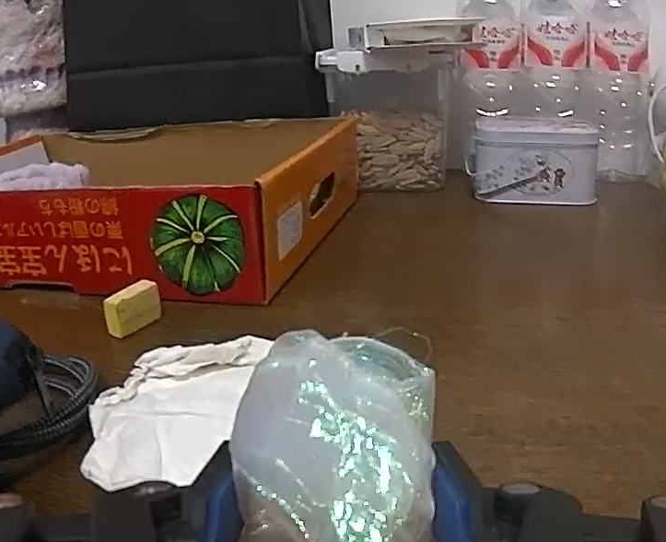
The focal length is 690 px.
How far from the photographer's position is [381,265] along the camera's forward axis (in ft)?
1.433

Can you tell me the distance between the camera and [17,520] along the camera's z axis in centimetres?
8.1

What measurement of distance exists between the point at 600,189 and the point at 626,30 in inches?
5.98

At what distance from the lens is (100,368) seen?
0.327 meters

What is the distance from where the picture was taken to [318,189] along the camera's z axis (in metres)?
0.456

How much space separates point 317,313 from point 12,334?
0.180 m

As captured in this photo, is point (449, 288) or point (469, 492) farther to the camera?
point (449, 288)

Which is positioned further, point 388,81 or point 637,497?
point 388,81

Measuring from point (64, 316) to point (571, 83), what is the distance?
473mm

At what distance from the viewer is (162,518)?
0.094 meters

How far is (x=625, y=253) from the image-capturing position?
1.421ft

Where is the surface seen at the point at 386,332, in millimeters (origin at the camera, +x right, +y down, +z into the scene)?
(27, 31, 348)

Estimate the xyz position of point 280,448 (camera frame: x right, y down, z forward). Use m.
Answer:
(-0.010, 0.033, 0.127)

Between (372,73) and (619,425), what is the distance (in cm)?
39.5

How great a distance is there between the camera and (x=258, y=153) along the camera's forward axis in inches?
23.16

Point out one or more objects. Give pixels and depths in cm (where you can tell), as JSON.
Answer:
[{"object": "tin", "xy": [534, 171], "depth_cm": 54.1}, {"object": "clear iridescent plastic bag", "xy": [335, 451]}, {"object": "small yellow block", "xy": [131, 306], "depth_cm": 35.5}]

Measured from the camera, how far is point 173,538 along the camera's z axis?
0.297 ft
